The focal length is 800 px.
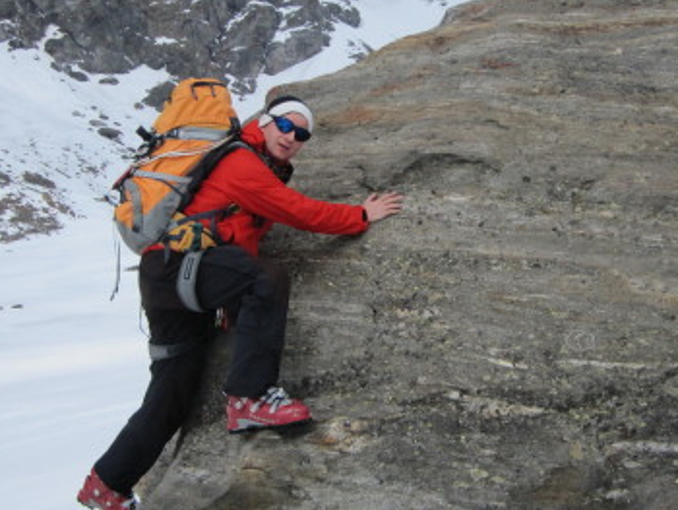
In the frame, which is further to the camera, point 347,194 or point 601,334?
point 347,194

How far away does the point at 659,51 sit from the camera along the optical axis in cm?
773

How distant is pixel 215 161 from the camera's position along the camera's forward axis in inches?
266

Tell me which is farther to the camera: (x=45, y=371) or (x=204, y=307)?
(x=45, y=371)

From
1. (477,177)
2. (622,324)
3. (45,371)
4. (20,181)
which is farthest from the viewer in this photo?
(20,181)

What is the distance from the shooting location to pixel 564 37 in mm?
8310

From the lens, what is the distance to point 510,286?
666 cm

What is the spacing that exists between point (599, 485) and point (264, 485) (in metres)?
2.58

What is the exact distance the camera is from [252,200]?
668cm

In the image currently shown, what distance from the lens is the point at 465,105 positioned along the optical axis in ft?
25.9

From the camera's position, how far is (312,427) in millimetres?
6476

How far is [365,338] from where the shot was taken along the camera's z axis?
6.81 meters

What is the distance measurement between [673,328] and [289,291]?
3224 millimetres

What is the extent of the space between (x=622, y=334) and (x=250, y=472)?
3.14 meters

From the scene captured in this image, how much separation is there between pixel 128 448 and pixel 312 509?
6.46 feet

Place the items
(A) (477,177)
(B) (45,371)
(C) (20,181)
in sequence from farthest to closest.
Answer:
(C) (20,181) > (B) (45,371) > (A) (477,177)

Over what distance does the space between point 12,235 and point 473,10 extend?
60.0m

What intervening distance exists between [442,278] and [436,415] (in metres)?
1.23

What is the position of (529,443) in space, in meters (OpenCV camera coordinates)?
(1.46, 1.44, 6.00)

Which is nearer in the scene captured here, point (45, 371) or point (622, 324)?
point (622, 324)

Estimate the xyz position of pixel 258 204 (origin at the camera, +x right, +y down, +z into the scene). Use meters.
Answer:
(-0.65, -0.41, 6.69)

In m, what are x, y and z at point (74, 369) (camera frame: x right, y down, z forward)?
(-7.31, 3.19, 23.04)

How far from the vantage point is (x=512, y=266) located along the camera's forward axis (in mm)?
6758
